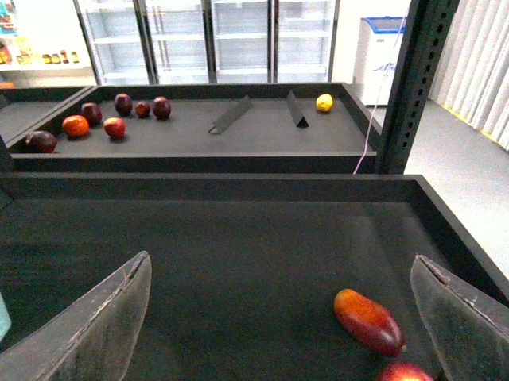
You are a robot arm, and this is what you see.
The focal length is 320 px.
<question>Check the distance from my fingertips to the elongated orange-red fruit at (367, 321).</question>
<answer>44.8 cm</answer>
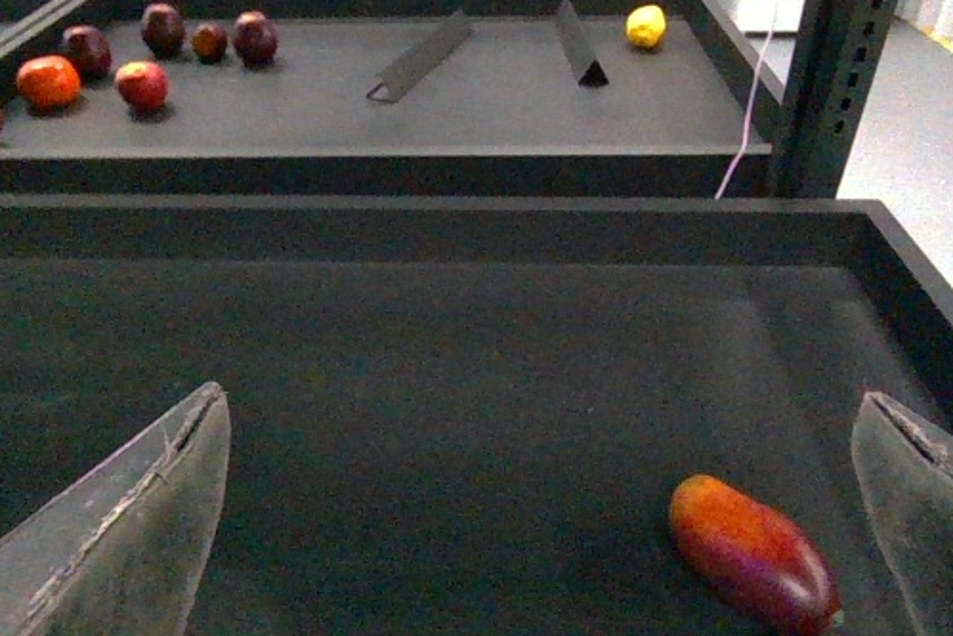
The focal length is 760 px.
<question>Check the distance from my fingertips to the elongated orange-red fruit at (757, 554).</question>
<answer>44.8 cm</answer>
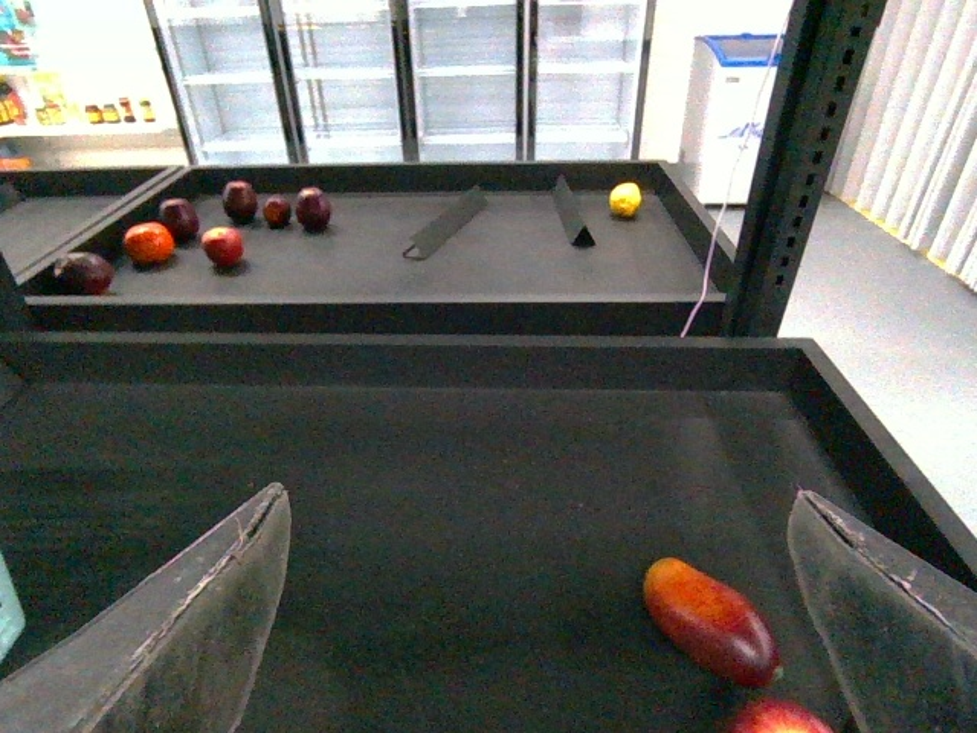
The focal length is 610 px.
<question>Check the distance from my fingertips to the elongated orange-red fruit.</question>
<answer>45.0 cm</answer>
